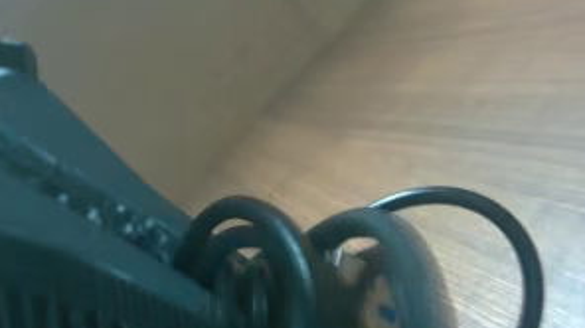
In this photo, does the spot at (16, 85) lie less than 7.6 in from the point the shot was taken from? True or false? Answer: True
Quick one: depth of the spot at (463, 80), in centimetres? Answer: 61.4
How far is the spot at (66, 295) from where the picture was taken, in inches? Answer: 4.1
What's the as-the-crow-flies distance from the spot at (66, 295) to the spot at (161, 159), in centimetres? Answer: 85.7
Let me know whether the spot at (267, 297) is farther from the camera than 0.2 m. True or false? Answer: False
